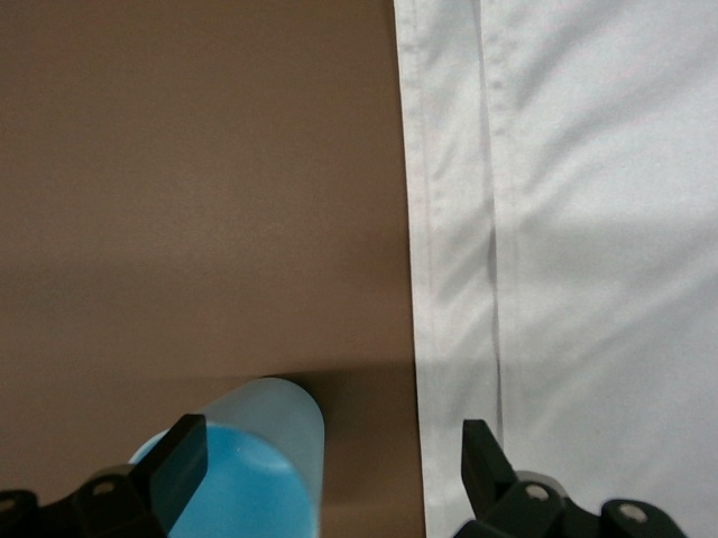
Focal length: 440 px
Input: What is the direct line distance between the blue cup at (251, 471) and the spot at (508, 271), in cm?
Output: 16.7 centimetres
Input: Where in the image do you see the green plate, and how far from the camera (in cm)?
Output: not in this picture
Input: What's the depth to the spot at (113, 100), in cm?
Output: 22.8 centimetres
